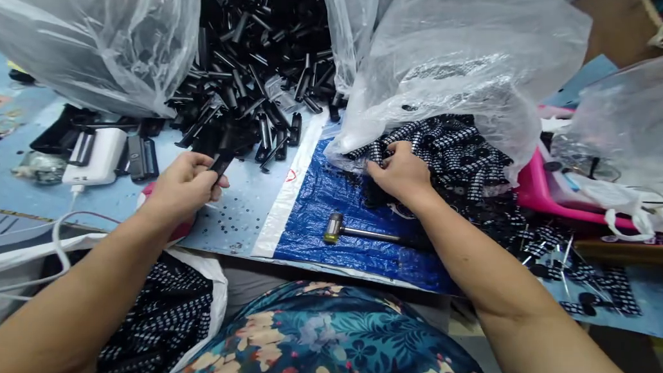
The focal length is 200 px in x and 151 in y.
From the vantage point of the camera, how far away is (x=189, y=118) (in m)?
0.353

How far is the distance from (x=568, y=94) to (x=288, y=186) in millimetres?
877

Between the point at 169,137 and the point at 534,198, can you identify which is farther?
the point at 169,137

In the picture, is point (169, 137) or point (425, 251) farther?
point (169, 137)

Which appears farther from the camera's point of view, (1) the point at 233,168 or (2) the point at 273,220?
(1) the point at 233,168

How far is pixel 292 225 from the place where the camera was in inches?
13.55

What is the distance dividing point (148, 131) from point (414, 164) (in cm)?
53.6

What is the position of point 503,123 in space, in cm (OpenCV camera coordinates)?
(18.5, -8.9, 22.4)

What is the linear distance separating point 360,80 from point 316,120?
0.437 ft

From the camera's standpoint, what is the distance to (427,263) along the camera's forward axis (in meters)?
0.344

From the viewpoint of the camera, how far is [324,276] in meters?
0.396

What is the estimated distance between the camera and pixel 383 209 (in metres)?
0.376

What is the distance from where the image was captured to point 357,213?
1.200 ft

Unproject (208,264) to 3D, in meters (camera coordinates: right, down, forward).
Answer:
(-0.214, 0.180, 0.339)

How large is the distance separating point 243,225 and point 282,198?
0.299ft

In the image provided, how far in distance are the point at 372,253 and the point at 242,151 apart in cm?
35.5

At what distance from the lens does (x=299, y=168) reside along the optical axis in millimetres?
383

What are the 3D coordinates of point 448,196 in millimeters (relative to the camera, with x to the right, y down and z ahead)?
(229, 26, 405)

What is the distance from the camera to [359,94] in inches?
15.16

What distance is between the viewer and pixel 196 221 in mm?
342

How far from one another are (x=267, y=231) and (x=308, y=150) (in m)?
0.221
